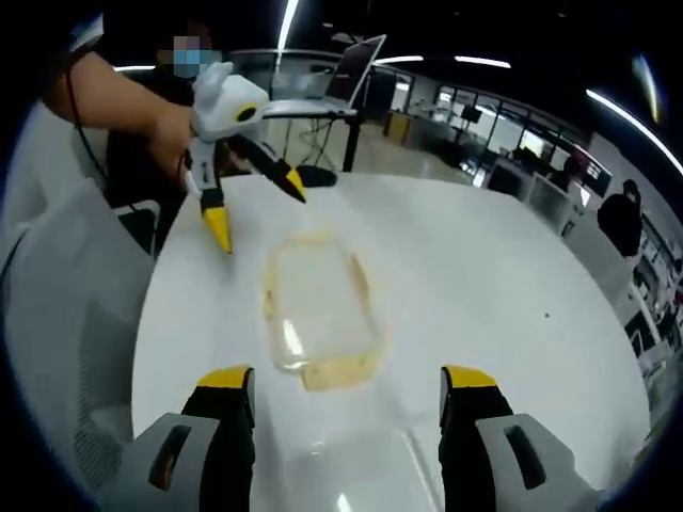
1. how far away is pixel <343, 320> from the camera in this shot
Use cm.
Somewhere near 23.1 centimetres.
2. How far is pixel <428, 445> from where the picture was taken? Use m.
Roughly 0.142 metres.
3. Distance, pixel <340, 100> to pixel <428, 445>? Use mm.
approx 713 millimetres
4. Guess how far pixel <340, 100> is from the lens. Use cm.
Roughly 50.5 centimetres from the viewpoint.
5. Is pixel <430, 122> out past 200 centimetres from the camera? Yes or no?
yes
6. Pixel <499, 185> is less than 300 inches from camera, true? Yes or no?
yes
